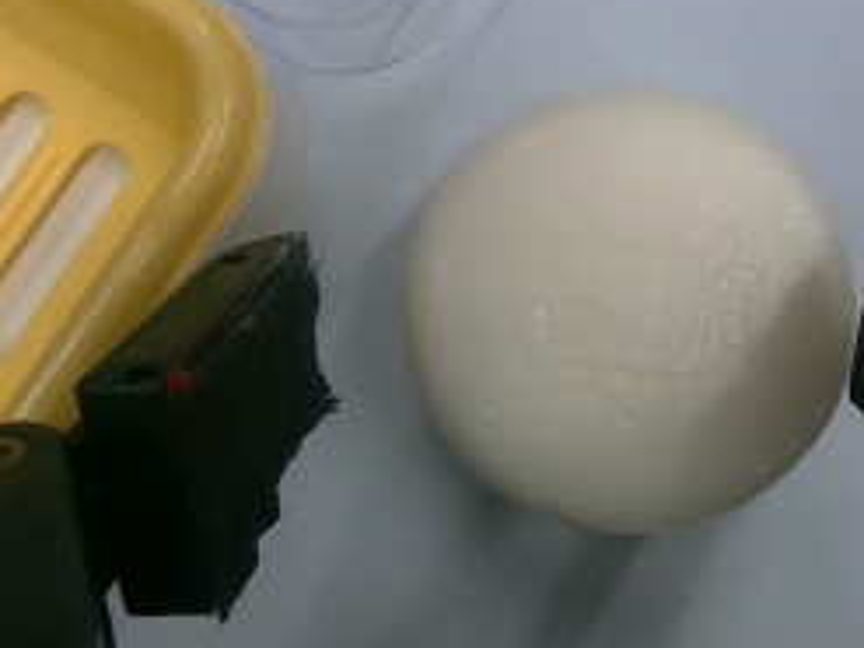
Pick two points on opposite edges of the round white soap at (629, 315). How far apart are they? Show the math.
True size ≈ 6.1 cm
Endpoints: (629, 92), (629, 530)
Size in the image = 530 - 92 = 438 px
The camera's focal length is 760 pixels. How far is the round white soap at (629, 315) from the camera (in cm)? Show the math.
Distance from the camera = focal length · true size / size in the image = 760 · 6.1 / 438 = 10.6 cm
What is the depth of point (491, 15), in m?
0.146
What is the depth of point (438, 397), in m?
0.104
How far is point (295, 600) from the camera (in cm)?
13.4
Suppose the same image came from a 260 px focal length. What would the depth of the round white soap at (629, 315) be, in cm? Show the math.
Distance from the camera = focal length · true size / size in the image = 260 · 6.1 / 438 = 3.6 cm
